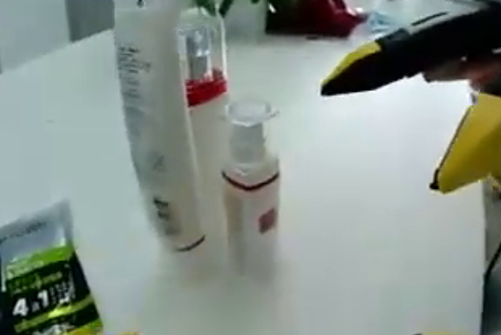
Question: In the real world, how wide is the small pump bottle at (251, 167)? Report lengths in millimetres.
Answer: 32mm.

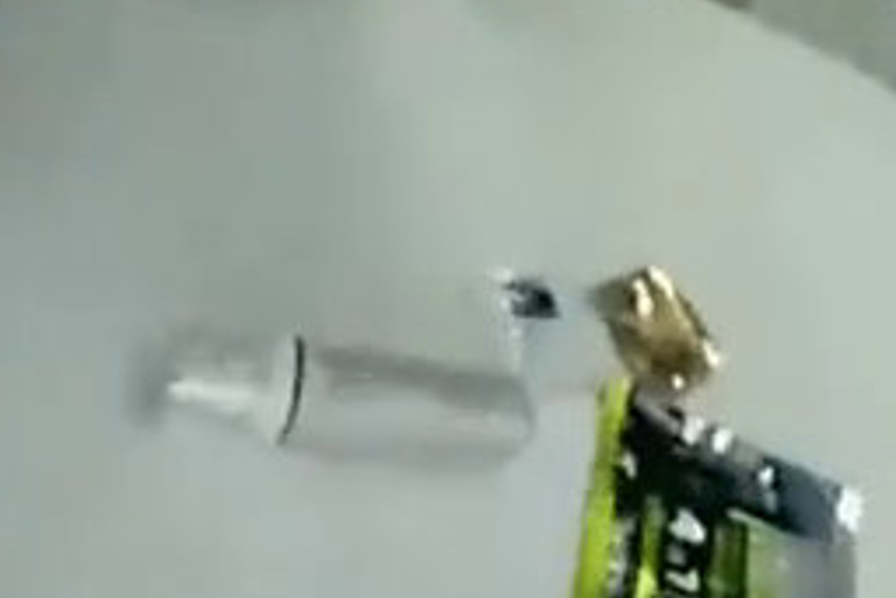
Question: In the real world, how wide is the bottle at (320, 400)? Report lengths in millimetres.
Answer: 35mm.

